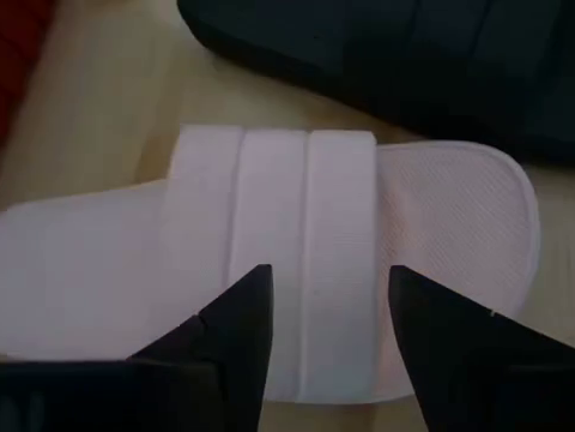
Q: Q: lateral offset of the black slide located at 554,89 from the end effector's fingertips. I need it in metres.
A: right: 0.09
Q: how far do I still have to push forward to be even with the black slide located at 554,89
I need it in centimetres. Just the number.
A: 6
